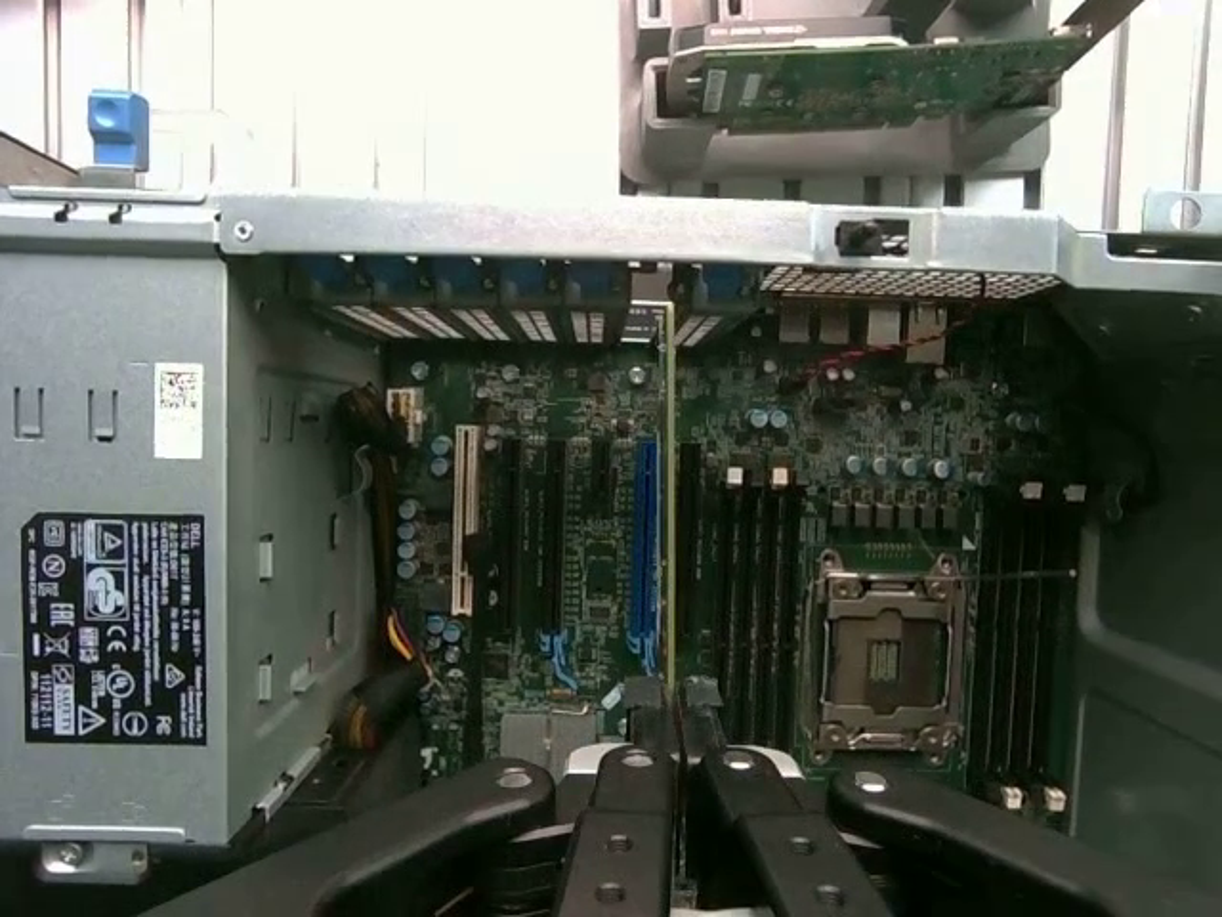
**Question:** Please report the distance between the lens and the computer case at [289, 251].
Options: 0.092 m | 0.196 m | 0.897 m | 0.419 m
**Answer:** 0.196 m

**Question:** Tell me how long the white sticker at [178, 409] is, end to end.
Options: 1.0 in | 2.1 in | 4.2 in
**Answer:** 1.0 in

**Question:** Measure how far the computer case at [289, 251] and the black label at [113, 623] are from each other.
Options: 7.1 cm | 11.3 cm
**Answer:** 11.3 cm

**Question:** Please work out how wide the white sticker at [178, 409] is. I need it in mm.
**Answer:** 13 mm

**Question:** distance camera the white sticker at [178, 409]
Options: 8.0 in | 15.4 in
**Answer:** 8.0 in

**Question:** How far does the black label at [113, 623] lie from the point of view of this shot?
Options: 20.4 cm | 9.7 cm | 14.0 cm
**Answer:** 20.4 cm

